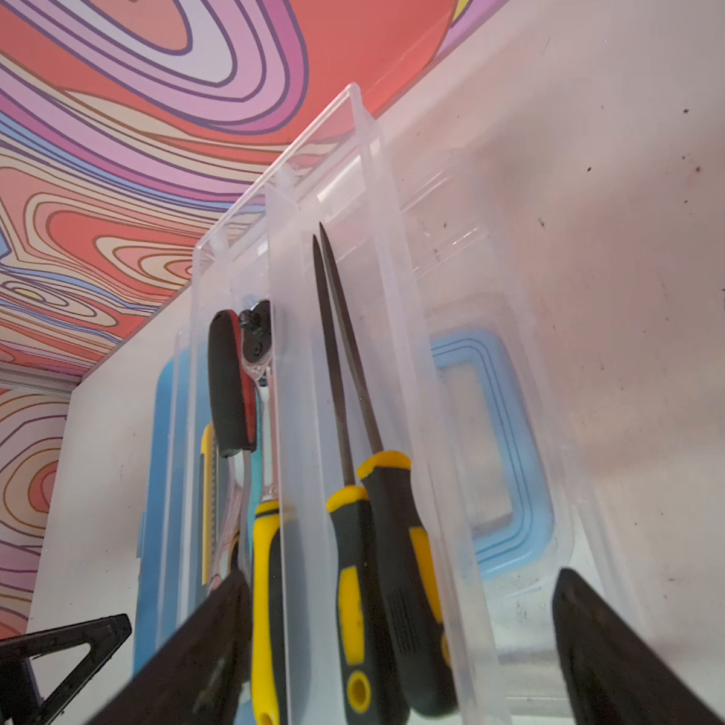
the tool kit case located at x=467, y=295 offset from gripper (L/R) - 0.051 m to the right
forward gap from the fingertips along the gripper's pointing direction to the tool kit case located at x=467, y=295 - 0.191 m
